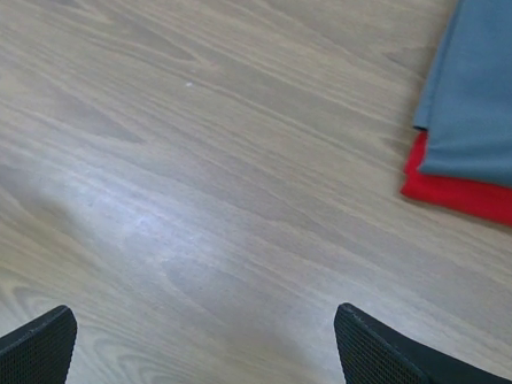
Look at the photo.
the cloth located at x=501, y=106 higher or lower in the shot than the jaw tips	higher
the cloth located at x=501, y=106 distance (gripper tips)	21 cm
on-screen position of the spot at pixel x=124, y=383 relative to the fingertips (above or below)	below
